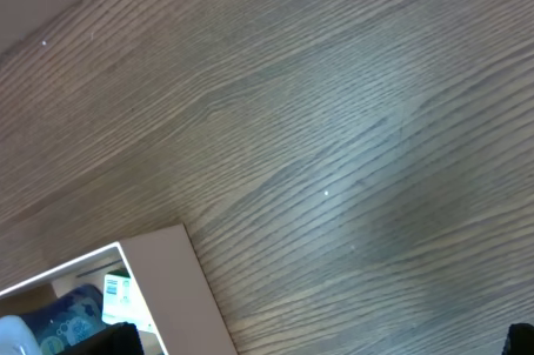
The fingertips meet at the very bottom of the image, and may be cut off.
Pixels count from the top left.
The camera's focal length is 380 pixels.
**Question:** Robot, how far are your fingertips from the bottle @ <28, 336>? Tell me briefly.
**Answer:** Around 35.4 cm, I'd say.

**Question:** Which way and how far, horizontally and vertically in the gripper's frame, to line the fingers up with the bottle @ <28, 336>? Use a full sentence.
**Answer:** The gripper should go 25.3 cm to the left and 17.1 cm down.

